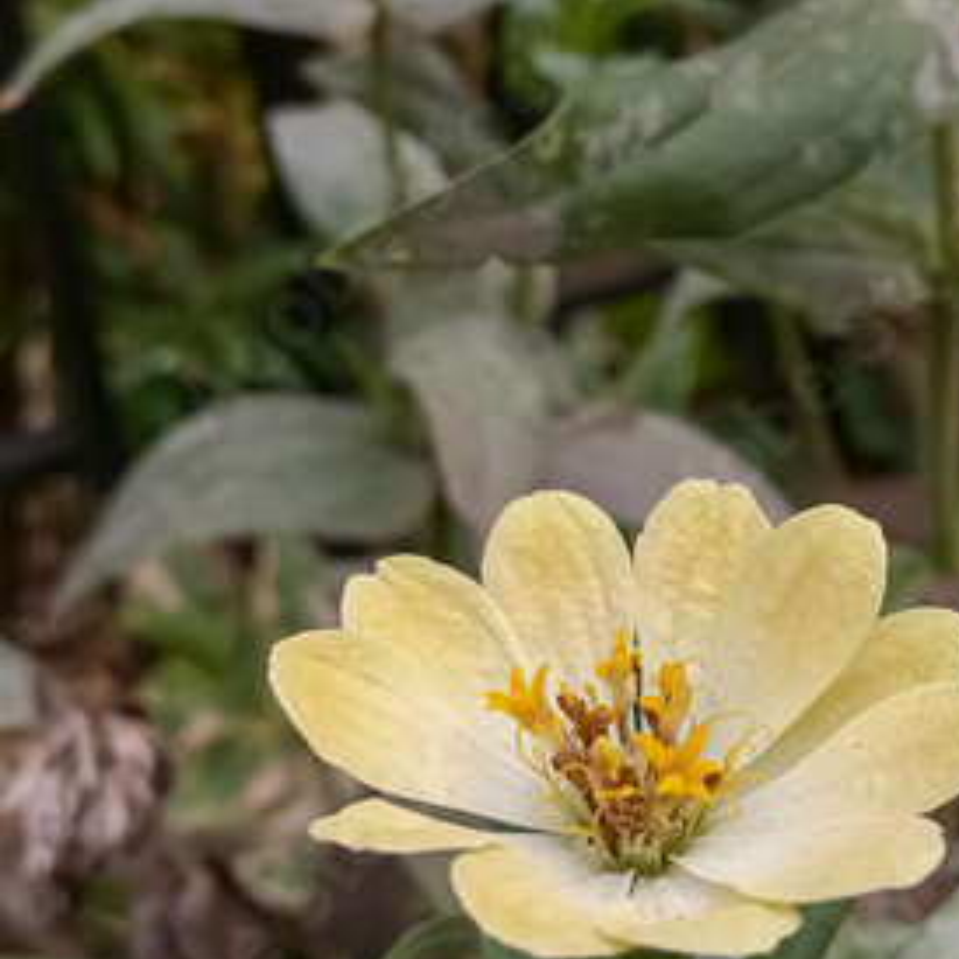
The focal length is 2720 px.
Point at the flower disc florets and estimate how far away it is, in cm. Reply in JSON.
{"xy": [624, 757], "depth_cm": 18.9}
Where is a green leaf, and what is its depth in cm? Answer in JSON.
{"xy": [705, 134], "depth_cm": 22.9}
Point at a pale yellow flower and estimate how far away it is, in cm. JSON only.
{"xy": [649, 719], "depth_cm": 18.7}
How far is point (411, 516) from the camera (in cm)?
29.6
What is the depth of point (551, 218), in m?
0.222
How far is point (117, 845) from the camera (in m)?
0.293
